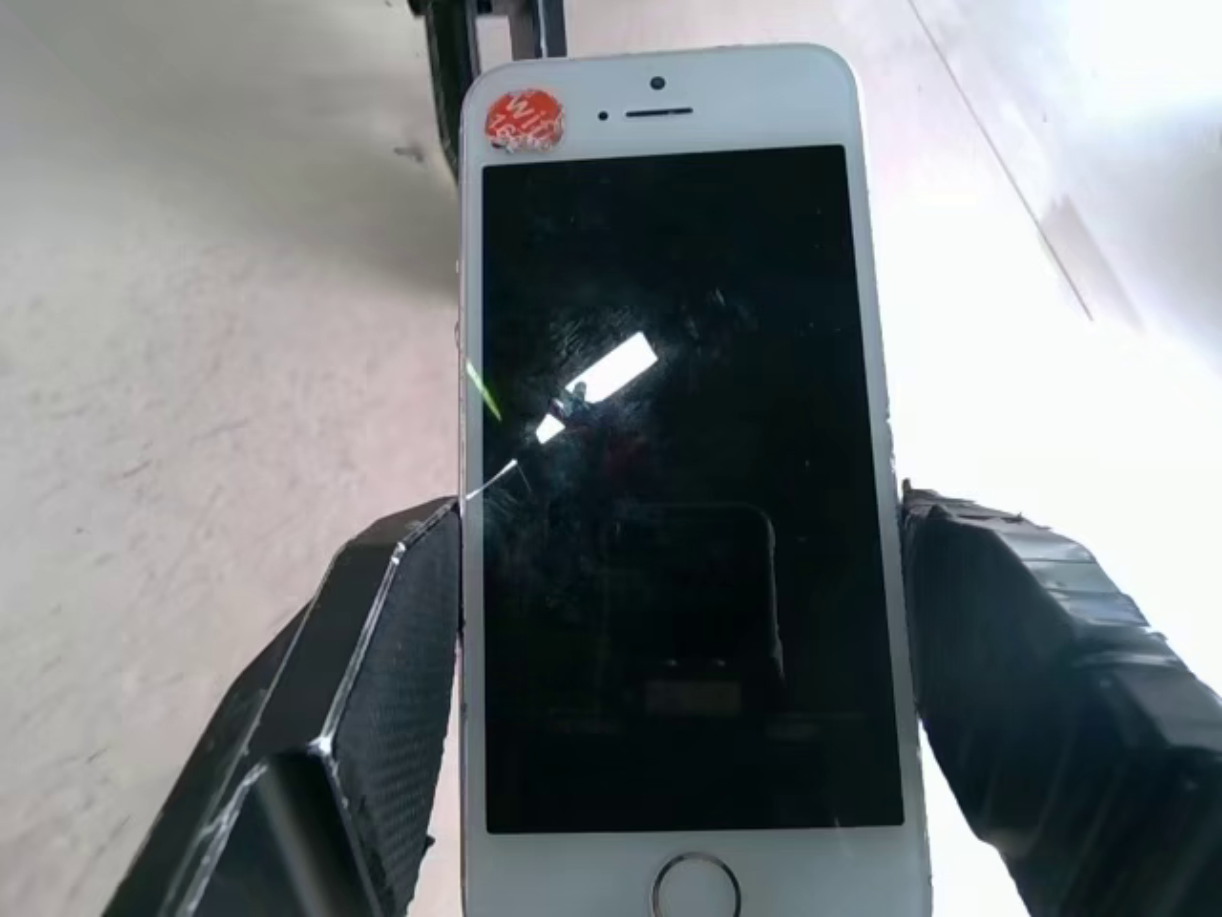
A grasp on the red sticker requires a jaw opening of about 1.1 centimetres.
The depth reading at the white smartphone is 8.7 centimetres.
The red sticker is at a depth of 10.9 centimetres.
